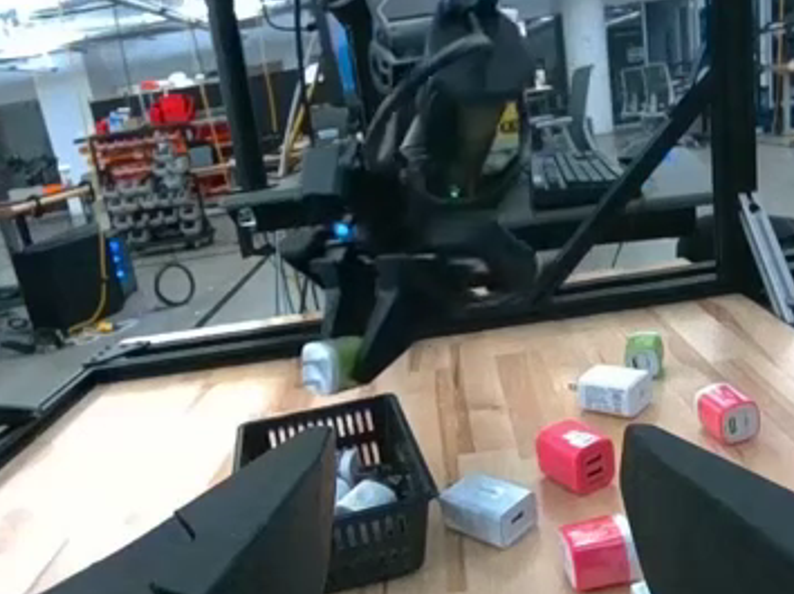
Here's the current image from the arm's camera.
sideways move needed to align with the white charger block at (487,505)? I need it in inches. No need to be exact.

1 inch right

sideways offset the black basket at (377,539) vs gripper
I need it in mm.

32 millimeters left

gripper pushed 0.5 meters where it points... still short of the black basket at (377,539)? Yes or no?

No

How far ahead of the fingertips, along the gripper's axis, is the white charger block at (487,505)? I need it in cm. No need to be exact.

Around 26 centimeters

